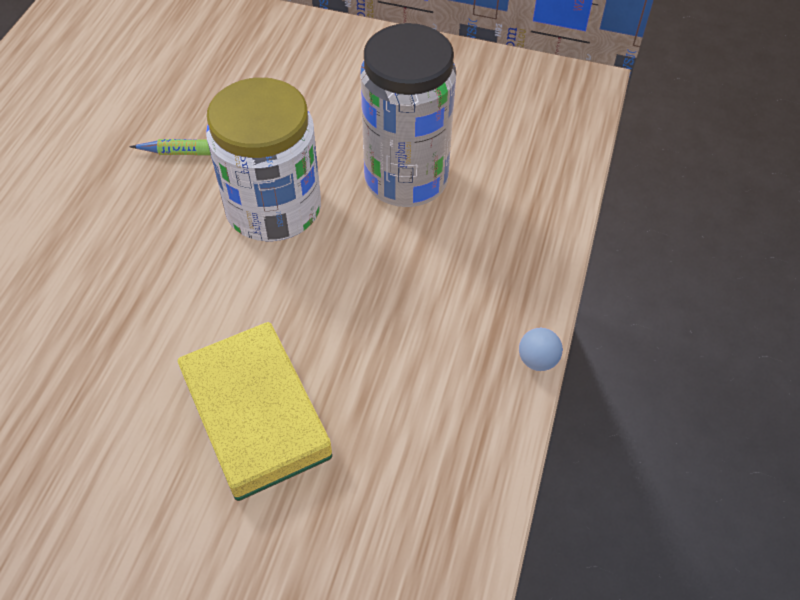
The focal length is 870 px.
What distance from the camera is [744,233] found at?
1.62 meters

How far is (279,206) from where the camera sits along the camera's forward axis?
0.69m

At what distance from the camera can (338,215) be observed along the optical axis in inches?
29.39

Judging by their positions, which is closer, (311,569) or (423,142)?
(311,569)

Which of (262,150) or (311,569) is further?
(262,150)

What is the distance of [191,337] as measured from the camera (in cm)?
67.5

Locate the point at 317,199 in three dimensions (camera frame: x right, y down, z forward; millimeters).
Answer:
(-69, -84, 725)

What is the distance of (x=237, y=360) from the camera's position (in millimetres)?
634

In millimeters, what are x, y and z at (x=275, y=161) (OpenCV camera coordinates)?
(-94, -104, 651)

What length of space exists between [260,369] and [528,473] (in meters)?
0.21

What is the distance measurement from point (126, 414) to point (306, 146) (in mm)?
241

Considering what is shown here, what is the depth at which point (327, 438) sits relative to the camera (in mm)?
599

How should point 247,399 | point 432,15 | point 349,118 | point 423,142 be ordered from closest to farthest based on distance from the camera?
point 247,399, point 423,142, point 349,118, point 432,15

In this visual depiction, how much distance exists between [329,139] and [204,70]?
158 mm

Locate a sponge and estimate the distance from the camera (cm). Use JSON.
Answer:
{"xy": [255, 410], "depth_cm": 61.0}

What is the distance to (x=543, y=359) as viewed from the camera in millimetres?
637

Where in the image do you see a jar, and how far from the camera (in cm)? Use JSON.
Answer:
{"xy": [264, 158], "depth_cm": 64.9}

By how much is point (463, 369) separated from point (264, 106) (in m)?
0.25

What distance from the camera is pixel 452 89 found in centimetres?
66.5
